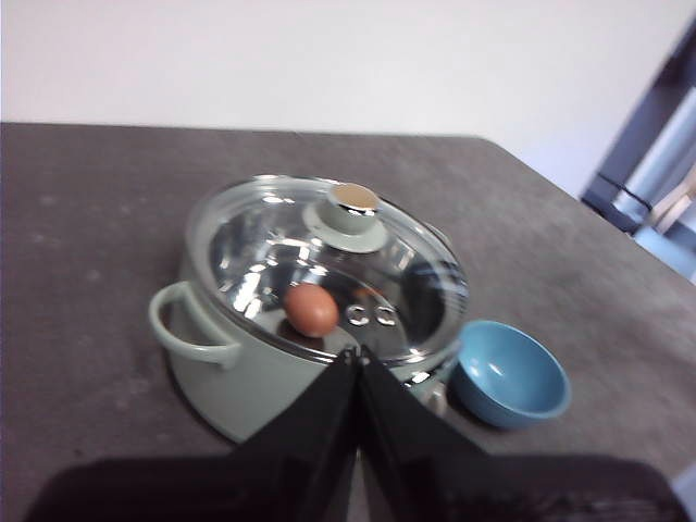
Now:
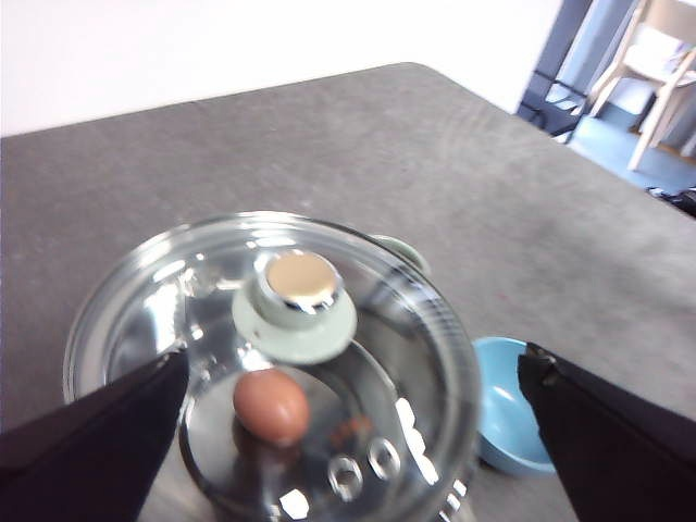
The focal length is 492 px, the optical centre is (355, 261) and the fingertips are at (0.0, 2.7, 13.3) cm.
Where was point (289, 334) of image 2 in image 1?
[338, 233]
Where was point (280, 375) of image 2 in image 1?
[320, 288]
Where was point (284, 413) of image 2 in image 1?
[319, 313]
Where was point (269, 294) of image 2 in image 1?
[331, 200]
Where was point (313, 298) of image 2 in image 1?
[360, 208]
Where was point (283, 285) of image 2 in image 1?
[342, 198]
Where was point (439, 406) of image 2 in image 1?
[436, 323]
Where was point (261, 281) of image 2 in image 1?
[328, 194]
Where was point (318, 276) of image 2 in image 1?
[366, 200]
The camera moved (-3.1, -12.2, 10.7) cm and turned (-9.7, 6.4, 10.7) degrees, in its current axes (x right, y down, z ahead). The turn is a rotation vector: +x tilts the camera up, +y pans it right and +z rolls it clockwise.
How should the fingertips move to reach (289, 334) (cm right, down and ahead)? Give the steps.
Match in image 1: (338, 233)
Lens distortion: small
Without the rotation = (338, 233) rotated by (9.7, -6.4, -10.7) degrees = (269, 157)
Shift in y = 157 - 334 = -177 px
Pixels from centre = 157 - 261 = -104 px
Depth = (focal length · move down - pixels from centre · move ahead) / shift = (492 · (-12.2) - (-104) · 10.7) / (-177) = (-6002.4 - (-1112.8)) / (-177) = -4889.6 / (-177) = 27.6 cm
Right of the camera = (x - centre x) · depth / focal length = (289 - 355) · 27.6 / 492 = -3.7 cm
Down from the camera = (y - centre y) · depth / focal length = (334 - 261) · 27.6 / 492 = 4.1 cm
From the fingertips = (right, down, depth) - fingertips = (-3.7, 4.1, 27.6) - (0.0, 2.7, 13.3) = (-3.7, 1.4, 14.3) cm
If I closed now, would that point be between the fingertips? no
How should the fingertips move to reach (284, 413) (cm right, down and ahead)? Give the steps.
Match in image 1: (319, 313)
Lens distortion: small
Without the rotation = (319, 313) rotated by (9.7, -6.4, -10.7) degrees = (266, 241)
Shift in y = 241 - 413 = -172 px
Pixels from centre = 241 - 261 = -20 px
Depth = (focal length · move down - pixels from centre · move ahead) / shift = (492 · (-12.2) - (-20) · 10.7) / (-172) = (-6002.4 - (-214)) / (-172) = -5788.4 / (-172) = 33.7 cm
Right of the camera = (x - centre x) · depth / focal length = (284 - 355) · 33.7 / 492 = -4.9 cm
Down from the camera = (y - centre y) · depth / focal length = (413 - 261) · 33.7 / 492 = 10.4 cm
From the fingertips = (right, down, depth) - fingertips = (-4.9, 10.4, 33.7) - (0.0, 2.7, 13.3) = (-4.9, 7.7, 20.4) cm
If I closed now, would that point be between the fingertips? no
